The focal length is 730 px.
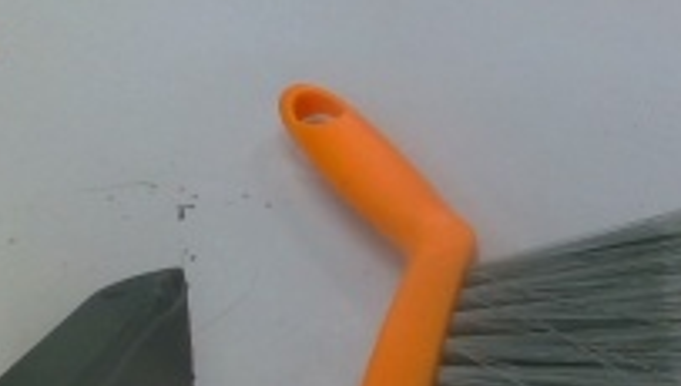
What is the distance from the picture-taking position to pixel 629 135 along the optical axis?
0.24 meters

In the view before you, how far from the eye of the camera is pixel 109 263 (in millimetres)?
234

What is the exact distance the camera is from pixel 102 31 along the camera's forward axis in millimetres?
371

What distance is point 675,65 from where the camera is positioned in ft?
0.86

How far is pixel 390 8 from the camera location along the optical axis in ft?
1.10

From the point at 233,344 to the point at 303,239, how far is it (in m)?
0.04

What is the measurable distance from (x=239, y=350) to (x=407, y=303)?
48 millimetres

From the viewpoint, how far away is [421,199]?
21.6cm

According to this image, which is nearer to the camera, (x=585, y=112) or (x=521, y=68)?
(x=585, y=112)

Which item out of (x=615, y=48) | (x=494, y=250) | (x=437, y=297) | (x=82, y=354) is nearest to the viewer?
(x=82, y=354)

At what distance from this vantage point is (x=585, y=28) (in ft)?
0.96

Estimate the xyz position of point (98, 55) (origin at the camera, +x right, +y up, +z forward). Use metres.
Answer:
(-0.110, 0.062, 0.352)

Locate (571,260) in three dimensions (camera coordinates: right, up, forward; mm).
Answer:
(63, -18, 194)

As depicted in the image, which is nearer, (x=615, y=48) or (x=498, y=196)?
(x=498, y=196)

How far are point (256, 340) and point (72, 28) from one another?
9.67 inches

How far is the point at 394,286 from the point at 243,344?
0.04 m

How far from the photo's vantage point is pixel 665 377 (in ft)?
0.52
